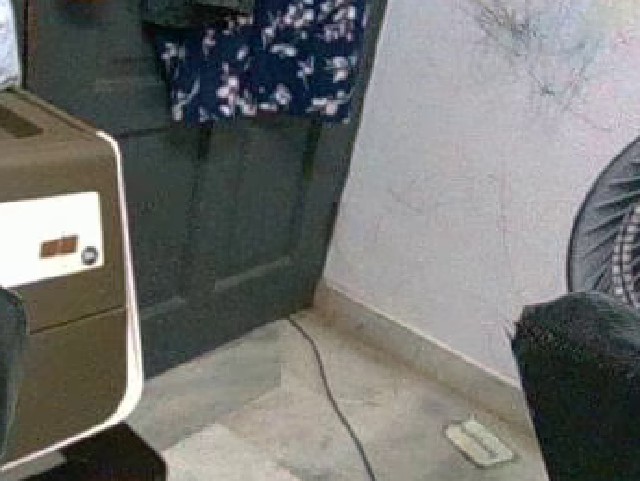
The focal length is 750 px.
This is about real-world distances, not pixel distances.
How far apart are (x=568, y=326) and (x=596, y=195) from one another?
0.597 metres

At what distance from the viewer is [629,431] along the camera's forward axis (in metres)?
0.080

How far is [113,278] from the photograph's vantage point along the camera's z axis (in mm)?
497

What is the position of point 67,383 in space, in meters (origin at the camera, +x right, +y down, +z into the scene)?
(-0.168, 0.095, 0.483)

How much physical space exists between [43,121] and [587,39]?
1.067 meters

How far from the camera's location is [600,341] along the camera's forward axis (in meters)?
0.087

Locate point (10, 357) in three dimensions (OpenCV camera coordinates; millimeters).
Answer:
(-38, 14, 89)

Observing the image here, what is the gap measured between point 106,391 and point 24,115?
0.201 m

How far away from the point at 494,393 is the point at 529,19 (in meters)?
0.686

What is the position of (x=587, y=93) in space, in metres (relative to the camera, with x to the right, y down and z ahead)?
(0.439, -0.243, 1.347)

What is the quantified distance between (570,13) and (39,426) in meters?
1.161

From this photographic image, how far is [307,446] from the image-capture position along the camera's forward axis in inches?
52.06

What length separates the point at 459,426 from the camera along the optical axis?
1449mm

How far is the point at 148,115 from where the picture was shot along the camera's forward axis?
114.4 centimetres

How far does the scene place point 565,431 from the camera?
95 mm

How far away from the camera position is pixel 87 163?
0.474 metres

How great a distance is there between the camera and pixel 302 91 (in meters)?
1.313
